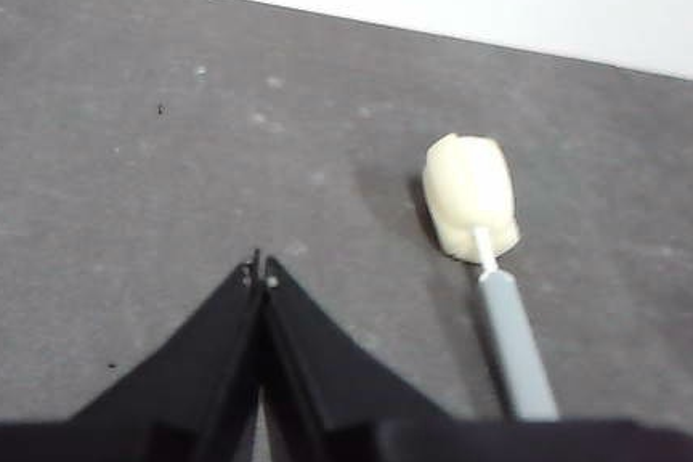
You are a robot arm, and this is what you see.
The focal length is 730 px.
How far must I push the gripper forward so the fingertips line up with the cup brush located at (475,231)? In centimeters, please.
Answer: ~28.4 cm
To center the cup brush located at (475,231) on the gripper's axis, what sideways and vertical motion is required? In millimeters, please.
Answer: Right by 133 mm; down by 141 mm
